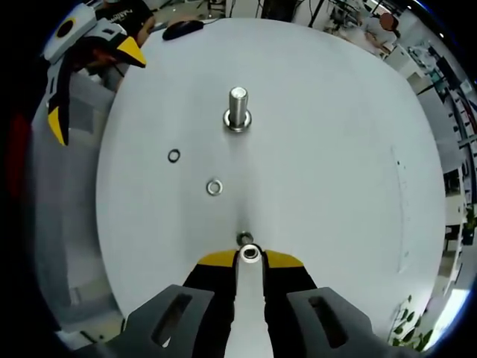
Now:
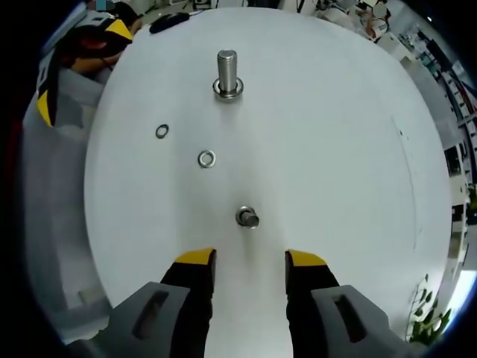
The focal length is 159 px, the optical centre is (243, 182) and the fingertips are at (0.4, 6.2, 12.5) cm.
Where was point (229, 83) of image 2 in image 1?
[239, 118]
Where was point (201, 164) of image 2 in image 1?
[209, 192]
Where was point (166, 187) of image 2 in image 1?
[176, 208]
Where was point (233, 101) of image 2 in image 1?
[241, 133]
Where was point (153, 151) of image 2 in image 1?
[165, 173]
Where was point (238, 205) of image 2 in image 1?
[239, 230]
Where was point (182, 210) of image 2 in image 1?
[191, 230]
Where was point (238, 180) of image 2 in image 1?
[241, 208]
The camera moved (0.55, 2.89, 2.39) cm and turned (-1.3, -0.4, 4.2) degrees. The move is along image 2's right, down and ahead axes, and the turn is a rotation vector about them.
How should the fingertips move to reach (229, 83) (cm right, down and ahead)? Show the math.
Same point in image 1: (239, 118)
Lens distortion: too large to triangulate
Estimated depth: about 14.8 cm
Right of the camera: about -1.5 cm
Down from the camera: about -10.7 cm
From the fingertips = (right, down, depth) - fingertips = (-1.5, -10.7, 14.8) - (0.4, 6.2, 12.5) = (-1.9, -16.9, 2.3) cm
If I closed now, would that point be between the fingertips? no
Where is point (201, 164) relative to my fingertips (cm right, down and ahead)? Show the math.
Same point in image 1: (209, 192)
Lens distortion: small
With the camera's turn undone = (209, 192) rotated by (1.3, 0.4, -4.2) degrees = (211, 191)
Shift in y = 191 - 164 = 27 px
Pixels from centre = 191 - 182 = 9 px
Depth = (focal length * move down - pixels from centre * move ahead) / shift = (159 * 2.89 - 9 * 2.39) / 27 = (459.51 - 21.51) / 27 = 438 / 27 = 16.2 cm
Right of the camera: about -4.5 cm
Down from the camera: about -1.9 cm
From the fingertips = (right, down, depth) - fingertips = (-4.5, -1.9, 16.2) - (0.4, 6.2, 12.5) = (-4.9, -8.1, 3.7) cm
If I closed now, would that point be between the fingertips? no
